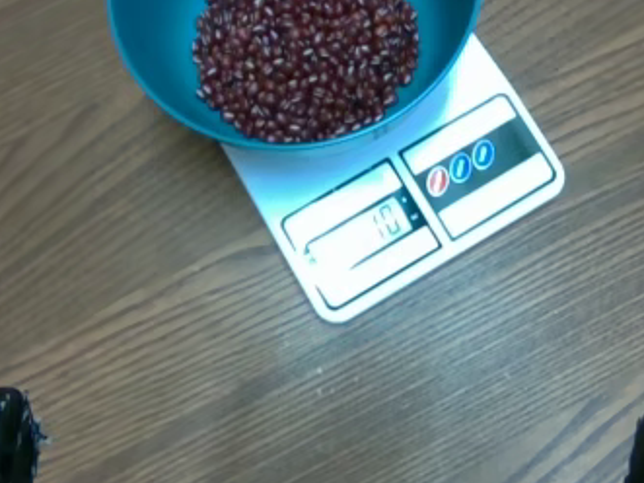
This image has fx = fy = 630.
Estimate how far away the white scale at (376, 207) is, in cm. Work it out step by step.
Real span: about 15.2 cm
Edge pixels: (277, 239), (520, 100)
Span in the image = sqrt((520 - 277)^2 + (239 - 100)^2) = 280 px
Depth = focal length * real span / span in the image = 630 * 15.2 / 280 = 34.2 cm
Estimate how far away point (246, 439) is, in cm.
32.9
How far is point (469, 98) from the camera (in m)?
0.344
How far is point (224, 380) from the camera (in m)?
0.337
